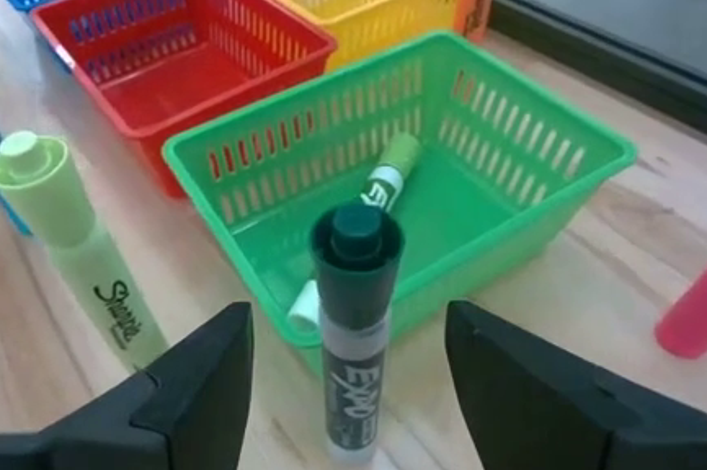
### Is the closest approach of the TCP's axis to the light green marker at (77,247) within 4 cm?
Nope

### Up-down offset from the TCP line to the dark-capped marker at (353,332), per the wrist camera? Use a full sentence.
To bring the jaws onto the dark-capped marker at (353,332) vertically in the wrist view, the gripper should travel 0.6 cm down.

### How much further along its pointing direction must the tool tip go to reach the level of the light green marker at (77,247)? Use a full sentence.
In the gripper's forward direction, the gap from the tips to the light green marker at (77,247) measures 3.2 cm.

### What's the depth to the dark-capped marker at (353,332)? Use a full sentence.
The dark-capped marker at (353,332) appears at a camera distance of 11.5 cm.

